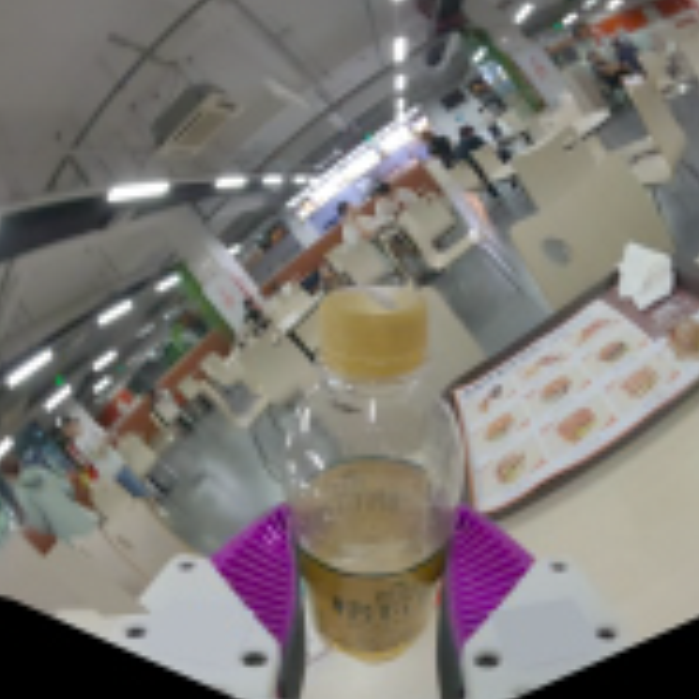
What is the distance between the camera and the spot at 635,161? Roughly 178.0cm from the viewpoint.
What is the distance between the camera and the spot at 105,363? Roughly 705.0cm from the viewpoint.
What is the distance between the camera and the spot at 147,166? Roughly 459.8cm from the viewpoint.
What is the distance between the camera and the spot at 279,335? Roughly 239.6cm from the viewpoint.
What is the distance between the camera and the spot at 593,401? Roughly 38.9cm from the viewpoint.
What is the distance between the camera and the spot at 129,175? Roughly 442.4cm from the viewpoint.
